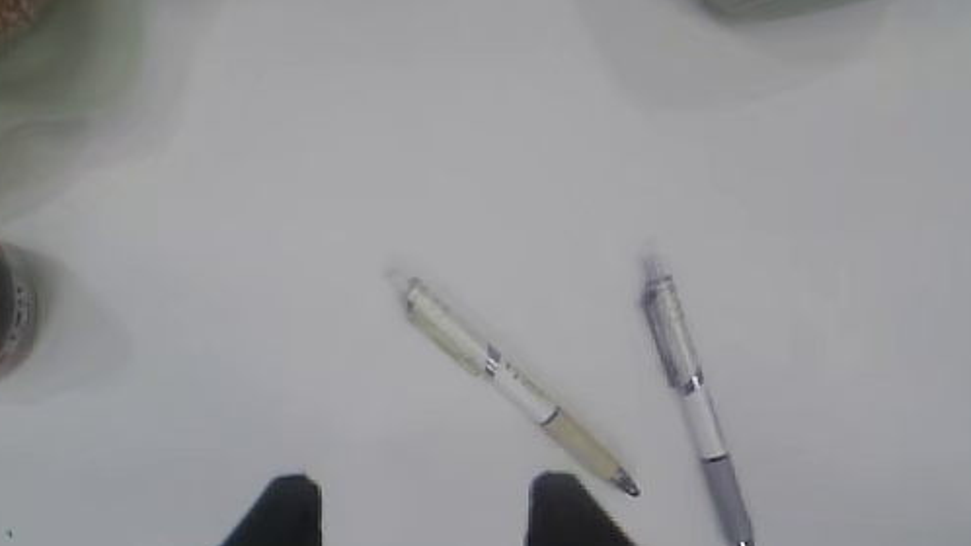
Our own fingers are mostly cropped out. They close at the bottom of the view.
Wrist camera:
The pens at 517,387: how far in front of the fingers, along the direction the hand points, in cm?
roughly 26.8 cm

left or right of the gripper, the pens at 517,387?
right

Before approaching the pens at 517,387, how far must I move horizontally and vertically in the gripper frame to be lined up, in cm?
right 4.2 cm / down 11.3 cm

